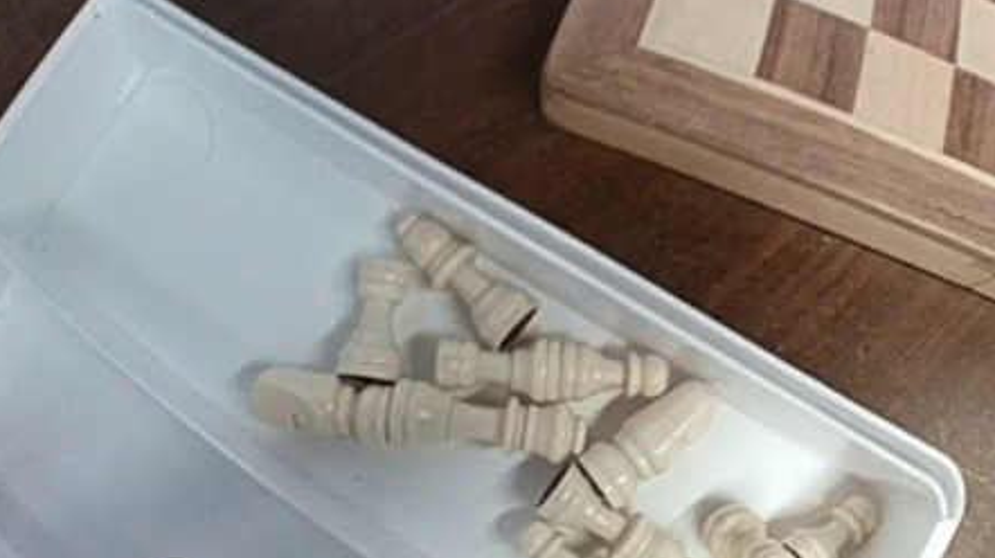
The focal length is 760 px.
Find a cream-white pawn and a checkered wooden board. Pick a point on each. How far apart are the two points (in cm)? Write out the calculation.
Cream-white pawn: at (498, 309), depth ≈ 18.7 cm
Checkered wooden board: at (874, 1), depth ≈ 19.9 cm
Offset in the image plane ≈ 14.3 cm
Depth offset = 19.9 - 18.7 = 1.2 cm
Total distance = √(offset in the image plane² + depth offset²) = √(14.3² + 1.2²) = 14.4 cm
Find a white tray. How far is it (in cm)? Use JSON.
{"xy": [39, 435], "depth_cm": 20.0}
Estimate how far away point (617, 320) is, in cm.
18.0
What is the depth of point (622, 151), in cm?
21.7
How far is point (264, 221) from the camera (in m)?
0.214
